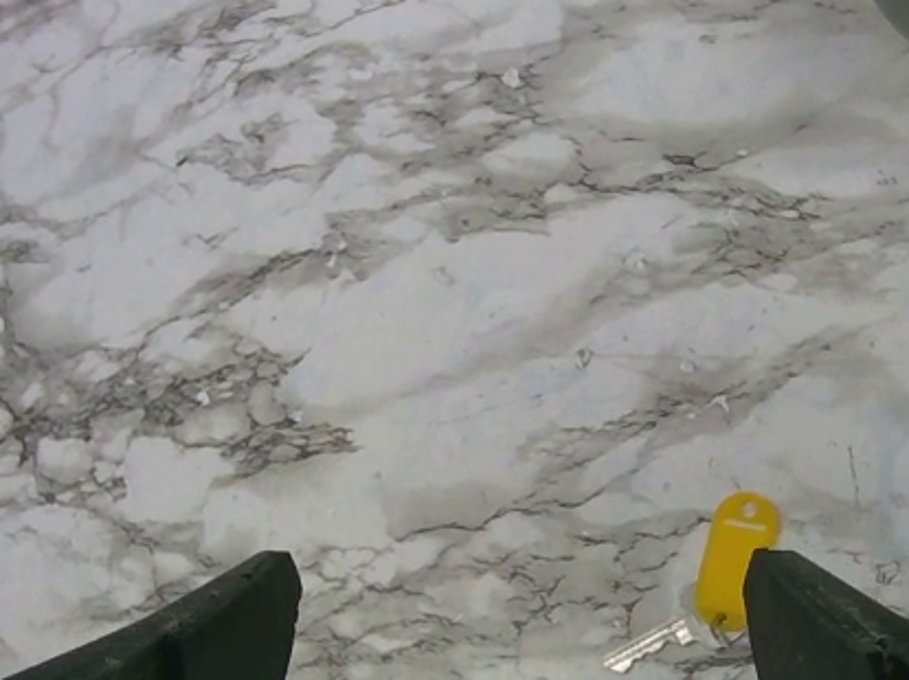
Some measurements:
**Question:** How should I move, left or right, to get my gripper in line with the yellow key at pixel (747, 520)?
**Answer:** Right.

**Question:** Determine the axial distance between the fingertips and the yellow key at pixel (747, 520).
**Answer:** 9.1 cm.

